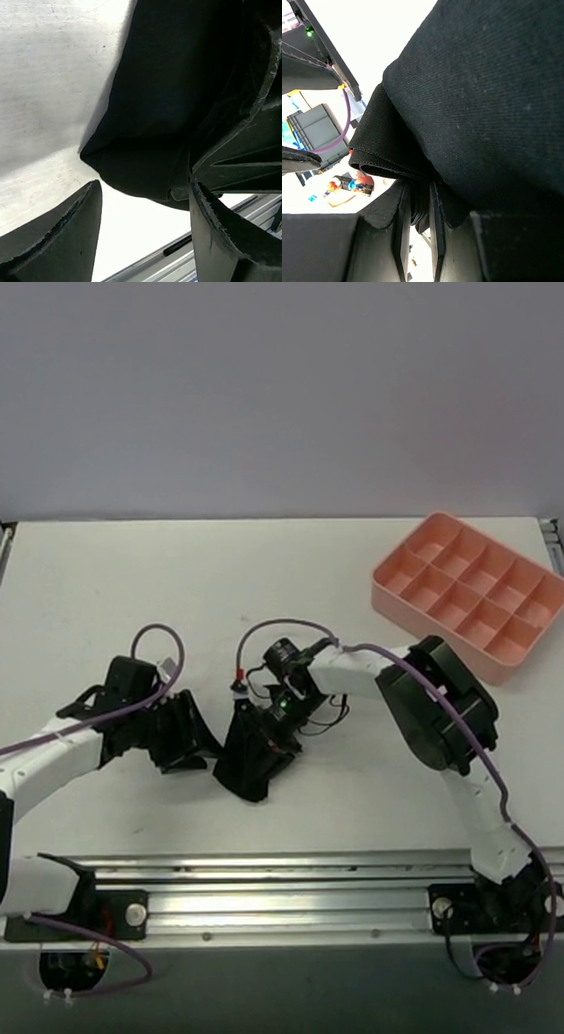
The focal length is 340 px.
**Question:** how far is the underwear at [169, 94] off the gripper centerline, left or right? Answer in centimeters. A rough figure will do. Use a full sentence.
**Answer:** Taken left-right from the claw, the underwear at [169, 94] is located 1 centimetre right.

**Question:** What is the distance between the camera and the underwear at [169, 94]? Answer in centimeters. A rough figure will do. Use a full sentence.
**Answer:** The distance from the camera to the underwear at [169, 94] is 19 centimetres.

